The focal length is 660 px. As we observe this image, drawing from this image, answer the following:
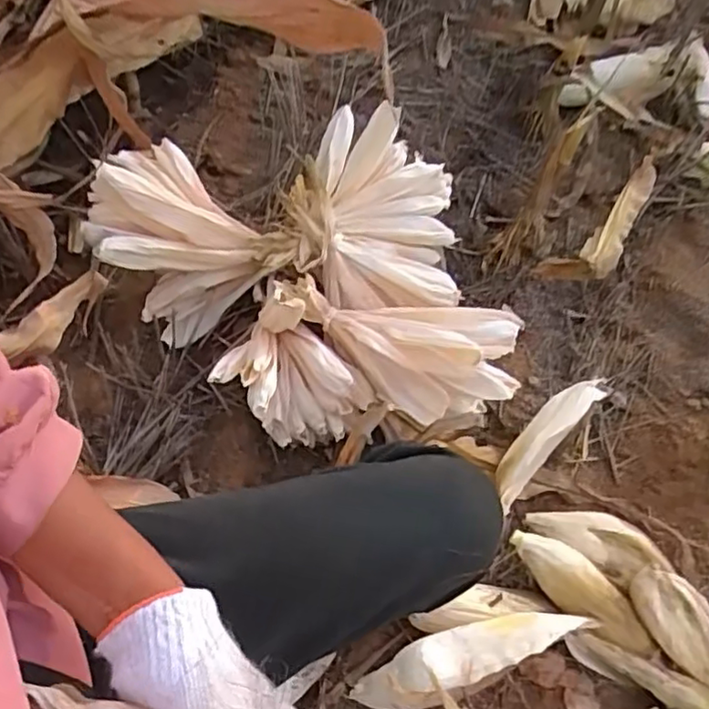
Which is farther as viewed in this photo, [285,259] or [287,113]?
[287,113]

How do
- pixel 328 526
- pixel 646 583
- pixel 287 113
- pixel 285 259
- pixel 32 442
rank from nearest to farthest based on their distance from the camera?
pixel 32 442, pixel 328 526, pixel 646 583, pixel 285 259, pixel 287 113

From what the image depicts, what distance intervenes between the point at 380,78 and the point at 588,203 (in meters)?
0.459

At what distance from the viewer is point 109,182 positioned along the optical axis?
32.53 inches

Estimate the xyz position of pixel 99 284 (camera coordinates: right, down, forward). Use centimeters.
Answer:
(-28.8, -7.8, 72.3)

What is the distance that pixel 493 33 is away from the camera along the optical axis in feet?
4.720

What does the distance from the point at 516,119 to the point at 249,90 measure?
20.65 inches

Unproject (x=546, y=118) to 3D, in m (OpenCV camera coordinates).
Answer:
(0.344, -0.429, 1.370)

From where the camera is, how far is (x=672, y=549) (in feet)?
2.894

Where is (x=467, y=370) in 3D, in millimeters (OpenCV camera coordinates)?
(120, 21, 753)

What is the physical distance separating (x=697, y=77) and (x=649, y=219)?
32.5cm

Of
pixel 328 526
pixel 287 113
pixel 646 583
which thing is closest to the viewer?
pixel 328 526

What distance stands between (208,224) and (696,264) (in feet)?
2.715

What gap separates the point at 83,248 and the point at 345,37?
0.587m

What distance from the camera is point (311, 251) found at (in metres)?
0.886

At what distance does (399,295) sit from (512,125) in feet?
2.250

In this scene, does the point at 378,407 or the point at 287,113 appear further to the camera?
the point at 287,113

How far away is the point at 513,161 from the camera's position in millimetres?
1345

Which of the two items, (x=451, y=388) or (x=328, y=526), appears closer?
(x=328, y=526)

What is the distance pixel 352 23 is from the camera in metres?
0.668

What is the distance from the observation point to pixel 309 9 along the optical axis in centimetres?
69.1

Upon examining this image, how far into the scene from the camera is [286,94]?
1.397 meters

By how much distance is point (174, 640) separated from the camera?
10.81 inches
